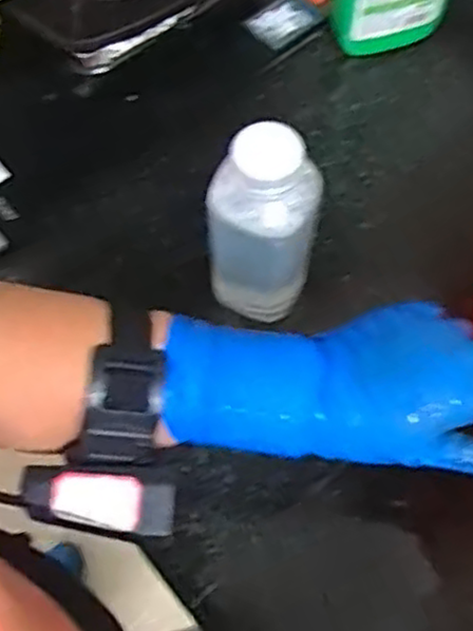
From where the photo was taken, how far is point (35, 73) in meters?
0.626

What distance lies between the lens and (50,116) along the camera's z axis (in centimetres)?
62.8

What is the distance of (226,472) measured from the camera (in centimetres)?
53.2

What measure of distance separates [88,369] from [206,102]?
0.353m

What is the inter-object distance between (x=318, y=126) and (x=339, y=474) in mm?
288

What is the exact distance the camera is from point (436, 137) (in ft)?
2.072

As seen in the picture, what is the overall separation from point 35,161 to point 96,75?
0.092 meters

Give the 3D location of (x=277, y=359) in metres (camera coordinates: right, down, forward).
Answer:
(0.021, 0.021, 0.385)

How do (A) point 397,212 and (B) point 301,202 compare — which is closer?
(B) point 301,202

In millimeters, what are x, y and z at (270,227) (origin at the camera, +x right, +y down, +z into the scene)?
(20, -52, 441)

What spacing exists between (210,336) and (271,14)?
393 millimetres

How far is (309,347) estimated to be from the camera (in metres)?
0.392

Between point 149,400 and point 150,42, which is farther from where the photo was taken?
point 150,42

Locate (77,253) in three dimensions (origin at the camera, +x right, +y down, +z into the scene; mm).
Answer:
(-121, -48, 581)

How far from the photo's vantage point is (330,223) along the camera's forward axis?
60.3 centimetres

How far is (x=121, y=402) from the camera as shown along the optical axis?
0.354 m

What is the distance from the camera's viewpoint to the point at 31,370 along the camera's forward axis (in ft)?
1.128

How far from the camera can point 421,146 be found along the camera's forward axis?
631 mm

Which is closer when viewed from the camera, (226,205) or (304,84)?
(226,205)

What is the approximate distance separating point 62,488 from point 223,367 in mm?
91

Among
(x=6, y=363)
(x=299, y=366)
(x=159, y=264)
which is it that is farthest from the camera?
(x=159, y=264)

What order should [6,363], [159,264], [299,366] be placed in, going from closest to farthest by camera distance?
[6,363], [299,366], [159,264]

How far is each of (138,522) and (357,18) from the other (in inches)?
17.80
